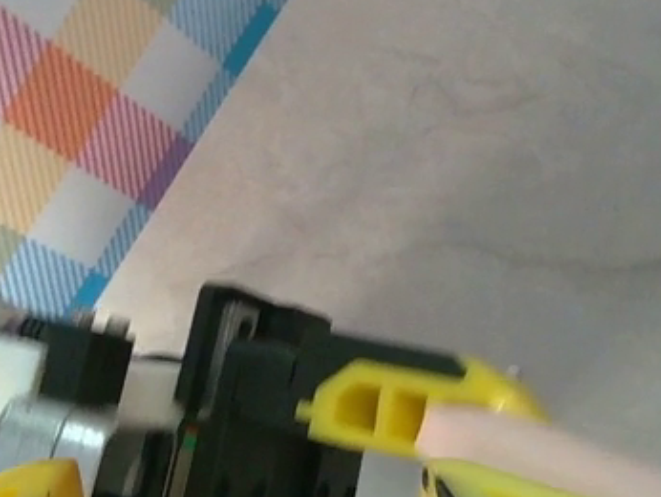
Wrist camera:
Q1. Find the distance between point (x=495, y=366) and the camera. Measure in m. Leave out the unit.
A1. 0.471

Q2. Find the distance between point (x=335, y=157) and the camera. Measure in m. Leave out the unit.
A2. 0.623

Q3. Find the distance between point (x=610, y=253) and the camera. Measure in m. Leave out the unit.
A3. 0.459

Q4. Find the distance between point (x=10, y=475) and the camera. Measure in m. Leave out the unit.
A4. 0.082

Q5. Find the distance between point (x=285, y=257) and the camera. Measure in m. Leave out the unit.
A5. 0.609

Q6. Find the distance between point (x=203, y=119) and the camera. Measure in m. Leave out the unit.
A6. 0.811

